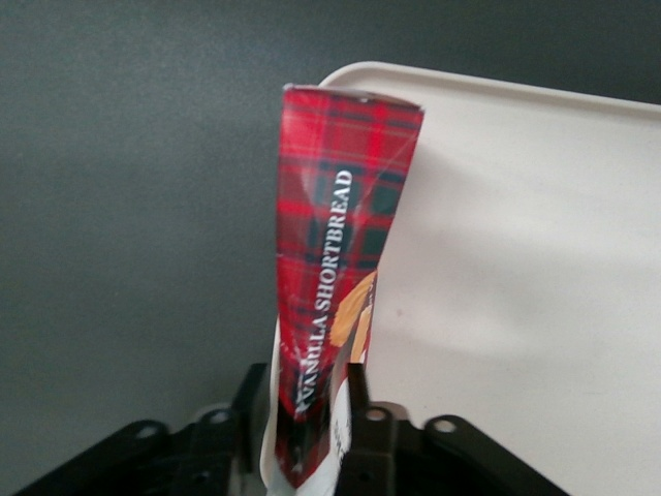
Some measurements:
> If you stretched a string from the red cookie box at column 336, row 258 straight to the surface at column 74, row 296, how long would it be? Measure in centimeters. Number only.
20
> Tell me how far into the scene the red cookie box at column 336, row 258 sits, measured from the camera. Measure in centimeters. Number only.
11
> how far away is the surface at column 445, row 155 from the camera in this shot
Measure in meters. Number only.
0.21
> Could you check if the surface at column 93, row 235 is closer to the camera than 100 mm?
nope
